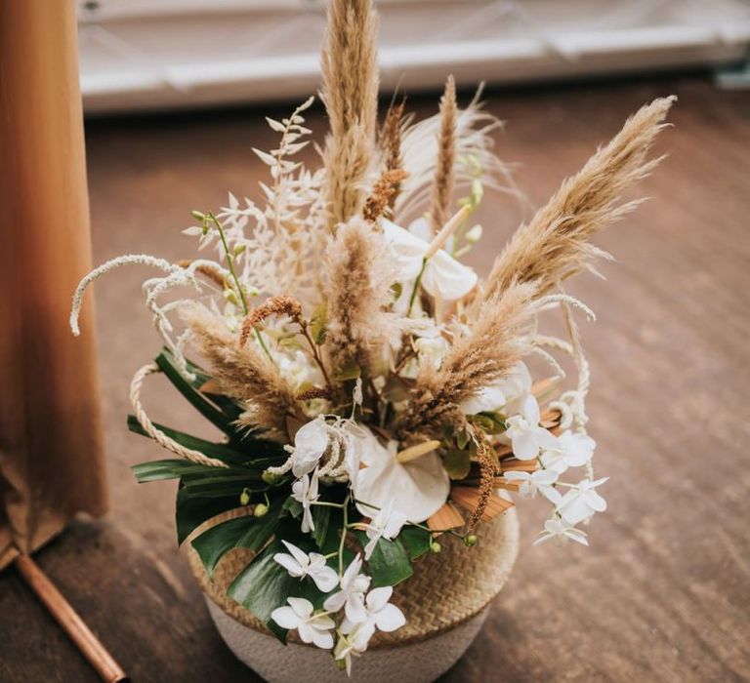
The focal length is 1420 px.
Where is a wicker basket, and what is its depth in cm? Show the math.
Location: (402, 650)
Opposite edges: (227, 644), (502, 585)
Apparent size = sqrt((502 - 227)^2 + (644 - 585)^2) = 281 px
True size ≈ 27.3 cm
Depth = focal length * true size / apparent size = 1420 * 27.3 / 281 = 138.0 cm
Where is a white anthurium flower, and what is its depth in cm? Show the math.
Location: (400, 482)
Opposite edges: (357, 473), (448, 492)
Apparent size = sqrt((448 - 357)^2 + (492 - 473)^2) = 93 px
True size ≈ 8.4 cm
Depth = focal length * true size / apparent size = 1420 * 8.4 / 93 = 128.3 cm
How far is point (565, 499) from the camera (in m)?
1.239
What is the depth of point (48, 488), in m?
1.605
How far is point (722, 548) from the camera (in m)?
1.705
